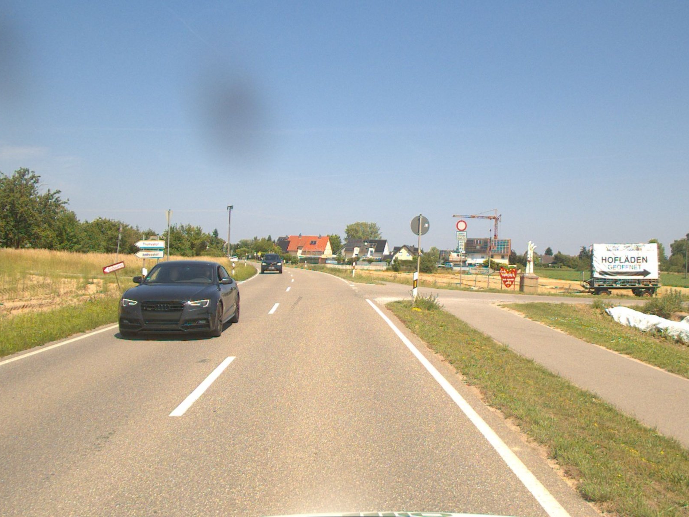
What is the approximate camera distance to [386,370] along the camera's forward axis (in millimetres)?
9413

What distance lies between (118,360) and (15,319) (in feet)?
23.6

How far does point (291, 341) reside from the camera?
12.5m

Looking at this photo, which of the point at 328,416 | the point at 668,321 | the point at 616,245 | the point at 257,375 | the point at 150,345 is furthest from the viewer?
the point at 616,245

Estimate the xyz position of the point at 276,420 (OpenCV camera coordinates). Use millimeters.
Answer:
(-627, 1425, 6443)

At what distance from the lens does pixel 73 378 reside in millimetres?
8606

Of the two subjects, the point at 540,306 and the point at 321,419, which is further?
the point at 540,306

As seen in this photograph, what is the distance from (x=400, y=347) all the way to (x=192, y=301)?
443 centimetres

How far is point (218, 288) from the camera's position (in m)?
14.0

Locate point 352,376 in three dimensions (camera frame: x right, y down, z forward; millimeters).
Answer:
(109, 1445, 8960)

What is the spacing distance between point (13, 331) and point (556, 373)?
950cm

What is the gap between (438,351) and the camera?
1152 centimetres

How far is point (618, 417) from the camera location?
7.27 m

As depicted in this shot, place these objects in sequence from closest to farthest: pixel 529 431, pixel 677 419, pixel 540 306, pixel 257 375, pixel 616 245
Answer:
pixel 529 431
pixel 677 419
pixel 257 375
pixel 540 306
pixel 616 245

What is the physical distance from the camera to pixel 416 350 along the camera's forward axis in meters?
11.4

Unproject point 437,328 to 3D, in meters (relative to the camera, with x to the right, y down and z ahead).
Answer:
(2.03, 1.45, 15.17)

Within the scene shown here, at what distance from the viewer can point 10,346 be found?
11064 mm

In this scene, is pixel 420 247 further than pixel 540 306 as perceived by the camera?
No

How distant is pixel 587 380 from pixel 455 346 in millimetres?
2506

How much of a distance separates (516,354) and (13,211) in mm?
58221

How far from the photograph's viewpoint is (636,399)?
29.3ft

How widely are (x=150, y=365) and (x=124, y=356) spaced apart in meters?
0.95

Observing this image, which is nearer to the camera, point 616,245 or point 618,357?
point 618,357
